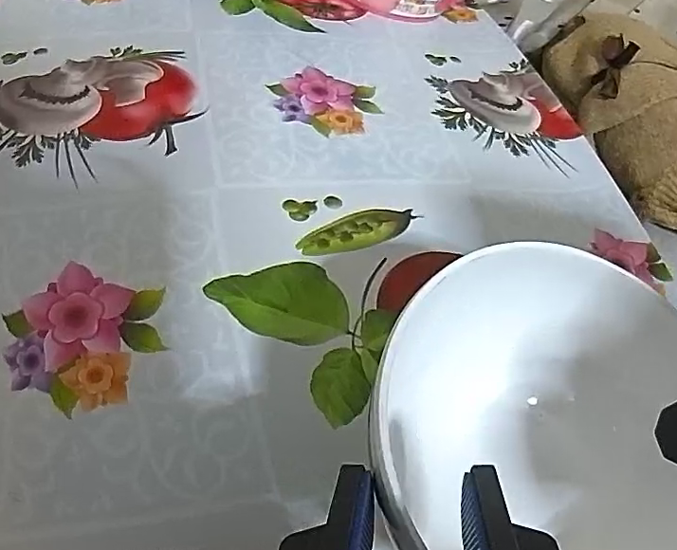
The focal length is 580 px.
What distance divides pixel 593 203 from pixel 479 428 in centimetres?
18.5

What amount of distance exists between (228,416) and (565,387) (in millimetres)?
107

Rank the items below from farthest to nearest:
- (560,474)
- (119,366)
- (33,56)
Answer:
(33,56) > (119,366) > (560,474)

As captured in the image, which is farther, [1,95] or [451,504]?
[1,95]

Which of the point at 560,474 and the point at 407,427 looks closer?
the point at 407,427

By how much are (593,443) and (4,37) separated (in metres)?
0.342

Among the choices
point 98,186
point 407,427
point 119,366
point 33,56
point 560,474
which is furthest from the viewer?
point 33,56

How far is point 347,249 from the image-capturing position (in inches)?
9.21

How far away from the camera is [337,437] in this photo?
185 millimetres

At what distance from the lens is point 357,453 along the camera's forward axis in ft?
0.604

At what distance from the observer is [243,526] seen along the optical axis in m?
0.161

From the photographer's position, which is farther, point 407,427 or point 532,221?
point 532,221

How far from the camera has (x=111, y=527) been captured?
0.496ft

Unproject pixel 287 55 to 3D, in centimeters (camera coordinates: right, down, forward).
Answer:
(-3.0, -12.2, 30.7)

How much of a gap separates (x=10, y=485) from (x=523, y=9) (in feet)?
1.928

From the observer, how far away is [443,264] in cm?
24.2

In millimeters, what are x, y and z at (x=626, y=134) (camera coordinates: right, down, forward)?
(267, -140, 495)

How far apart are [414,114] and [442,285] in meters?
0.183

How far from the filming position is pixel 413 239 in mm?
246

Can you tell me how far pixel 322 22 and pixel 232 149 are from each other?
13.9cm

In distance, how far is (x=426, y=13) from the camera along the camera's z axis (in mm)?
366

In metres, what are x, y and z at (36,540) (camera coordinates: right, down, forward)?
(-0.092, 0.074, 0.143)

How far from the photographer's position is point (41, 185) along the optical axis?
8.53 inches
